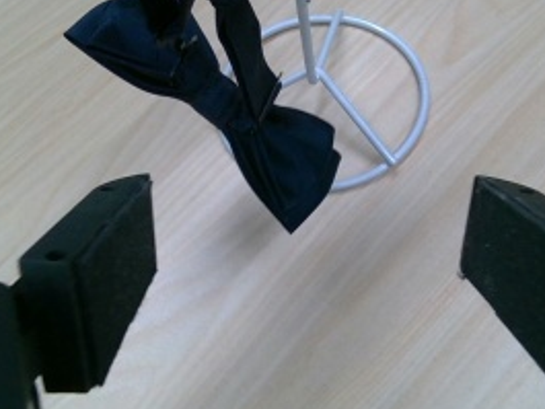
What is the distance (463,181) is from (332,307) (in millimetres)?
105

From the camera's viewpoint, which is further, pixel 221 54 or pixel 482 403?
pixel 221 54

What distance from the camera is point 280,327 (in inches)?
9.44

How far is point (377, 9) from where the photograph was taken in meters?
0.31

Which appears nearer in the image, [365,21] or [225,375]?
[225,375]

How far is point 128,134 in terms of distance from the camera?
30.3 cm

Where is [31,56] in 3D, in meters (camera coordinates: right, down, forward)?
(-0.186, -0.114, 0.345)

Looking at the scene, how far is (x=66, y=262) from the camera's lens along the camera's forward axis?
0.230ft

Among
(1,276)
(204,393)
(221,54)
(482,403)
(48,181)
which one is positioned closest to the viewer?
(482,403)

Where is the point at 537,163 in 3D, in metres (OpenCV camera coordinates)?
(0.153, -0.024, 0.254)

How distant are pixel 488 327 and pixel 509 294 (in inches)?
6.07

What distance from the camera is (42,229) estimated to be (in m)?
0.28

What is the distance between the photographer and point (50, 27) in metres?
0.35

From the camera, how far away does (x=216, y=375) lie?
236 mm

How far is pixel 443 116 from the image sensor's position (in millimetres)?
274

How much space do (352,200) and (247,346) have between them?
101 mm

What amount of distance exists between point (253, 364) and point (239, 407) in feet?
0.07

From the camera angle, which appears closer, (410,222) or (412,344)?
(412,344)

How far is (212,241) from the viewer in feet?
0.87

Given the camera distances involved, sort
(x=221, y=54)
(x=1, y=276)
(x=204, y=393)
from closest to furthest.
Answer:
(x=204, y=393) < (x=1, y=276) < (x=221, y=54)

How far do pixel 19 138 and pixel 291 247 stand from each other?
21.0 centimetres

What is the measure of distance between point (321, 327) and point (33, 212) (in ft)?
0.65

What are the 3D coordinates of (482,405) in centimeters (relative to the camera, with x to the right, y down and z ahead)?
(10.1, 9.7, 21.2)
